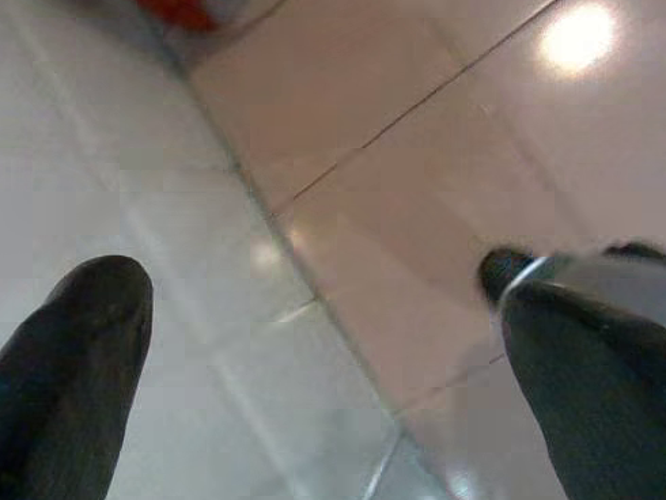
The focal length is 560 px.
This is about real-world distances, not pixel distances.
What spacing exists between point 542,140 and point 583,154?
0.043m

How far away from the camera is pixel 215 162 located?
2.262ft

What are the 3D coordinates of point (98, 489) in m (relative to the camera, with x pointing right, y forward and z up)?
(-0.033, 0.077, -0.034)

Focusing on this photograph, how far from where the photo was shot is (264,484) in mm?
437

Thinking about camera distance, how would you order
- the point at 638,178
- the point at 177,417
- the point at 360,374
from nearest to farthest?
the point at 177,417 < the point at 638,178 < the point at 360,374

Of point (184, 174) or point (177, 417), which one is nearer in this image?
point (177, 417)

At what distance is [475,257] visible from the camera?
0.640 metres

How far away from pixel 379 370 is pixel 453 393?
0.090 m

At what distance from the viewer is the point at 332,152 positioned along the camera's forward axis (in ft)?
2.254

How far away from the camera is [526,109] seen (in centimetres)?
61.1

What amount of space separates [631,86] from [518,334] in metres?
0.577

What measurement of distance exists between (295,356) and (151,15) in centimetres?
52.5

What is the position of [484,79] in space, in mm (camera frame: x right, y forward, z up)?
(165, 621, 186)

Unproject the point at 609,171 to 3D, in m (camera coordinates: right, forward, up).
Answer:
(0.284, 0.592, 0.080)

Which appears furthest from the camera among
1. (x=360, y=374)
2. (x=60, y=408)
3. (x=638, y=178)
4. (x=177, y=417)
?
(x=360, y=374)

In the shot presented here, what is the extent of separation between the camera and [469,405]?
657mm

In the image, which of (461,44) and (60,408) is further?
(461,44)

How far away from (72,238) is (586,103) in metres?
0.513

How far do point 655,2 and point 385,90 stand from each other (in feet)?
0.906

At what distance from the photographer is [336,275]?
698mm

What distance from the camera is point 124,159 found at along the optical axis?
1.726 ft

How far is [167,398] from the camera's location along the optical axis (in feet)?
1.320
